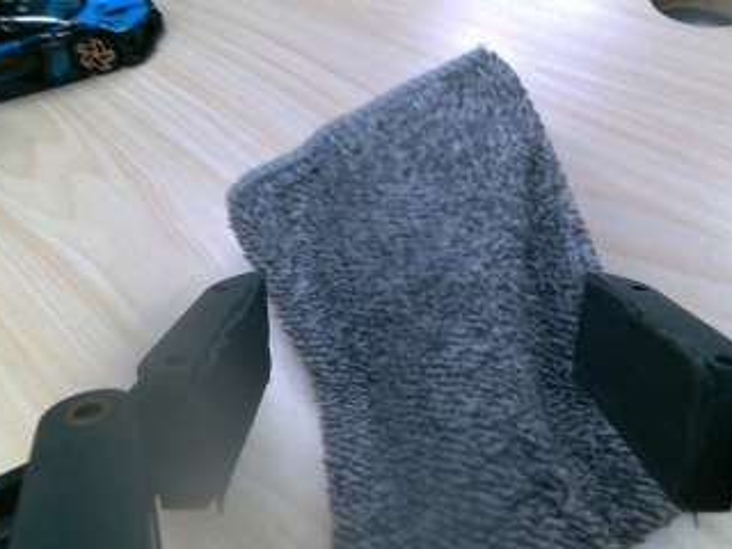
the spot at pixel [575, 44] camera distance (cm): 23
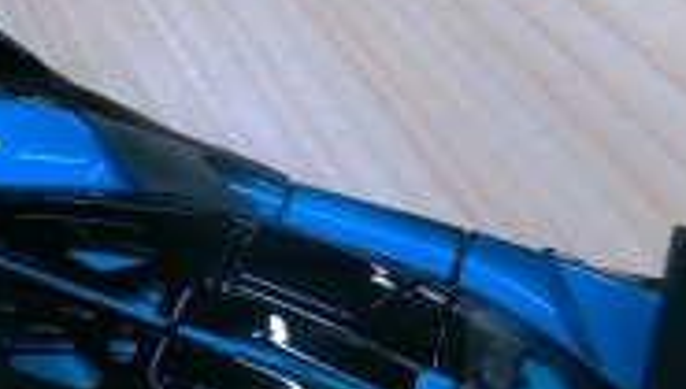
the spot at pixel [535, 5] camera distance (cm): 17
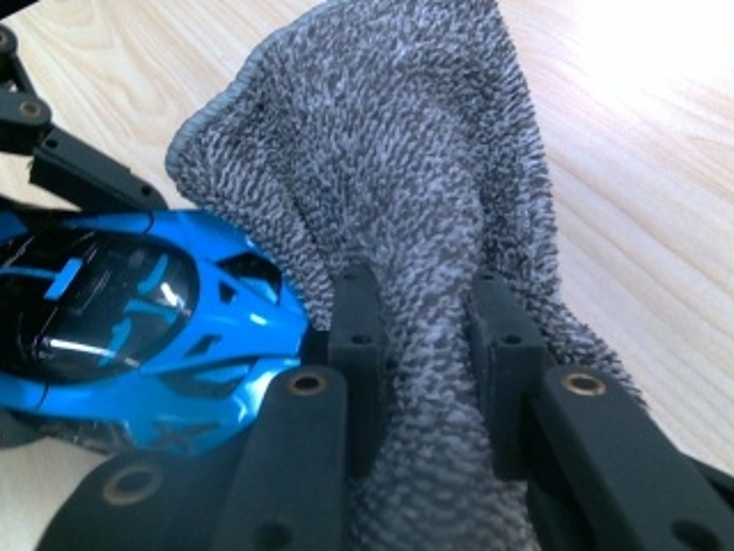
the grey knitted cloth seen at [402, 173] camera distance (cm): 11
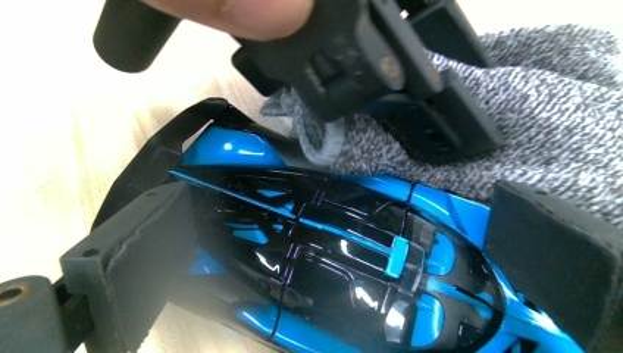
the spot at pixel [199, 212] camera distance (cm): 10
